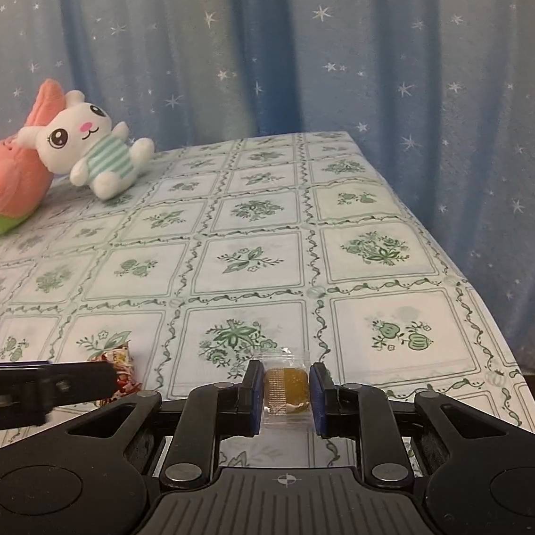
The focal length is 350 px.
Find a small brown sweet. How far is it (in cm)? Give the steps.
Position in the image: (285, 386)
Edge pixels: (286, 367), (286, 413)
Apparent size = 413 - 367 = 46 px
Real size: about 1.8 cm
Depth = focal length * real size / apparent size = 350 * 1.8 / 46 = 13.7 cm
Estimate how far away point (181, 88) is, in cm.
61.8
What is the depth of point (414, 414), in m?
0.08
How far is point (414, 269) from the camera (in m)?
0.25
